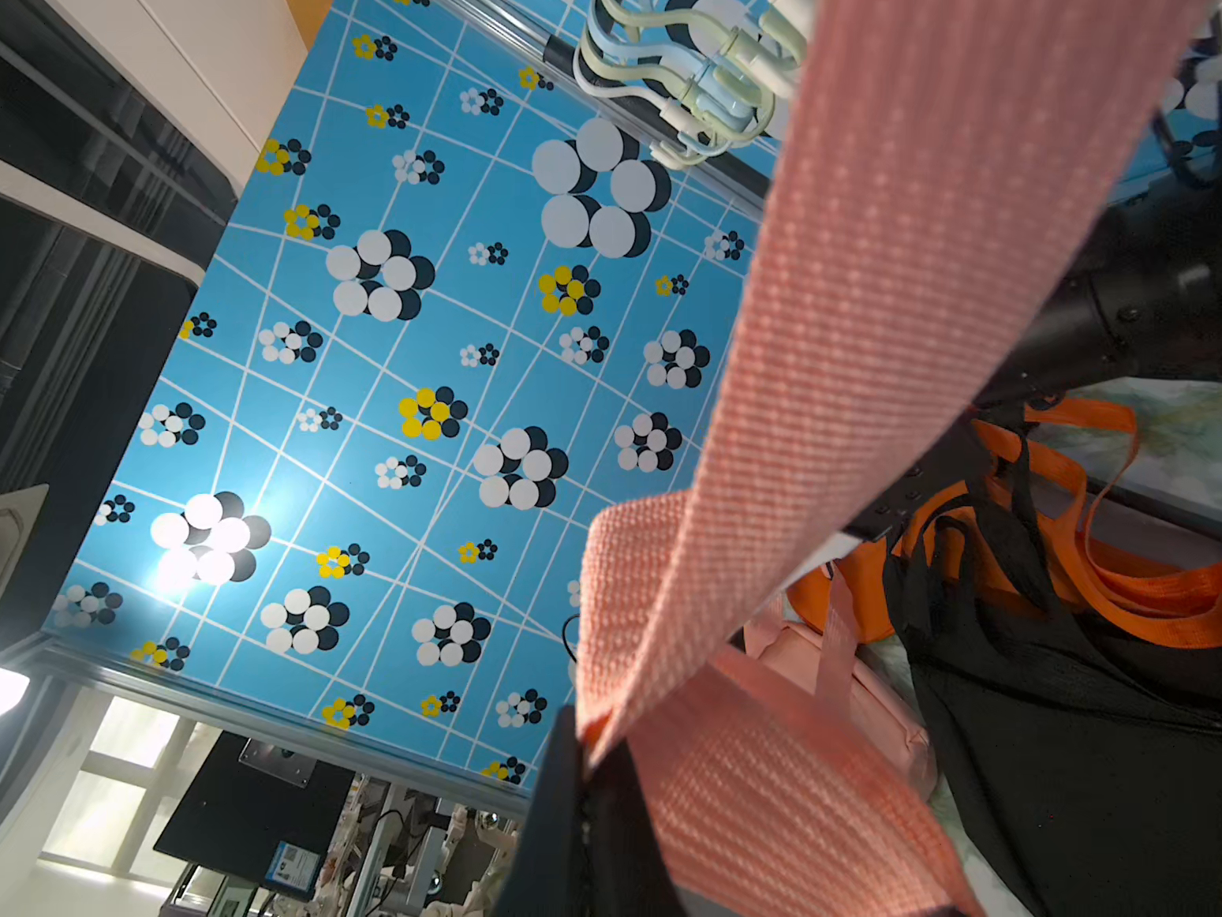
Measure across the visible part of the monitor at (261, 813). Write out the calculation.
Physical size ≈ 23.0 cm
Edge pixels: (188, 788), (331, 837)
Apparent size = √((331 - 188)² + (837 - 788)²) = 151 px
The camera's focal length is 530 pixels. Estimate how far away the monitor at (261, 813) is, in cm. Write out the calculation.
Distance from the camera = focal length · physical size / apparent size = 530 · 23.0 / 151 = 80.7 cm
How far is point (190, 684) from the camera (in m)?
0.77
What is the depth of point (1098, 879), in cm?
36.8
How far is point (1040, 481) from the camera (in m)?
0.52
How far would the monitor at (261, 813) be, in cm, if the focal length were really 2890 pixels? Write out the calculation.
Distance from the camera = focal length · physical size / apparent size = 2890 · 23.0 / 151 = 440.2 cm
